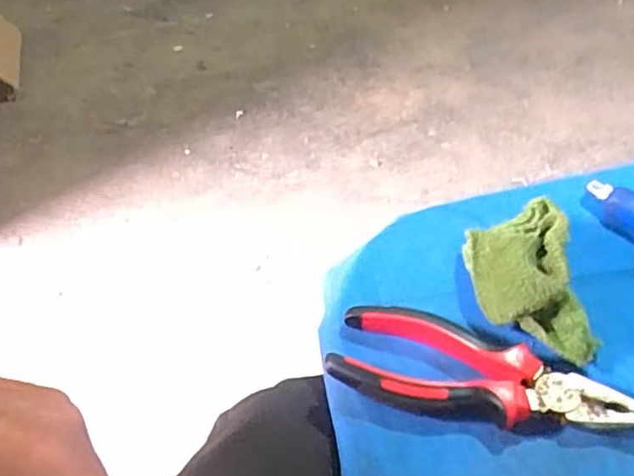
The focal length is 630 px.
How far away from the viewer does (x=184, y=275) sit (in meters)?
1.280

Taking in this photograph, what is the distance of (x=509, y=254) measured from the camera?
0.376m

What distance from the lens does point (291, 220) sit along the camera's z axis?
4.460 ft

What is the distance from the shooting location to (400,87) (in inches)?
61.37

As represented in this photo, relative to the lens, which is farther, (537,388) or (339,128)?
(339,128)

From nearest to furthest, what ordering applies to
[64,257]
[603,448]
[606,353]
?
[603,448] → [606,353] → [64,257]

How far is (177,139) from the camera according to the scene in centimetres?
144.4

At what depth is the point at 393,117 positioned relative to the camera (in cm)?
148.5

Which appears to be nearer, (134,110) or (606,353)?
(606,353)

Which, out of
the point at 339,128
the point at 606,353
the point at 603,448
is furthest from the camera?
the point at 339,128

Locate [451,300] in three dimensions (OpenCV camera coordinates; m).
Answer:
(0.081, 0.037, 0.390)

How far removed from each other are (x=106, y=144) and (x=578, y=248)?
1.251m

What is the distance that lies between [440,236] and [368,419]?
0.138 meters

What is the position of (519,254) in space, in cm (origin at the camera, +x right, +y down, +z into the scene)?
(11.5, 0.9, 37.0)

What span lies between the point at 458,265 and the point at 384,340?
0.241 feet

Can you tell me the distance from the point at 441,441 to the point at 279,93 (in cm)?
129.7

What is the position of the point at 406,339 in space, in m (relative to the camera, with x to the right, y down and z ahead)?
(0.051, 0.058, 0.368)

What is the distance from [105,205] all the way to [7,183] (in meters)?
0.290

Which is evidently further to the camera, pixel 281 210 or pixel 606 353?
pixel 281 210

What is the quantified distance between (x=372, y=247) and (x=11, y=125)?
1.326 meters

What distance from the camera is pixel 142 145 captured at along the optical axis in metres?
1.439

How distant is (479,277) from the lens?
380 mm

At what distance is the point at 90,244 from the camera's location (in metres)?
1.288
